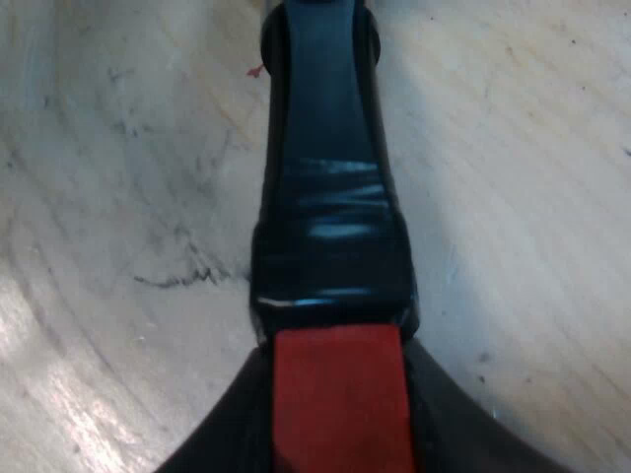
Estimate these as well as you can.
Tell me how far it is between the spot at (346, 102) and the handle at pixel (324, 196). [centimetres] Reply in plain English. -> Best guess: 2.1 cm.
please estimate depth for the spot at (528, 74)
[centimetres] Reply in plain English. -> About 17.0 cm from the camera.
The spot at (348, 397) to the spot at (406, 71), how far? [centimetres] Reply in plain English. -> About 11.3 cm apart.
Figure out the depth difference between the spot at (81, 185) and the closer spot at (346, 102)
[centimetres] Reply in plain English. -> I'd say 5.3 cm.
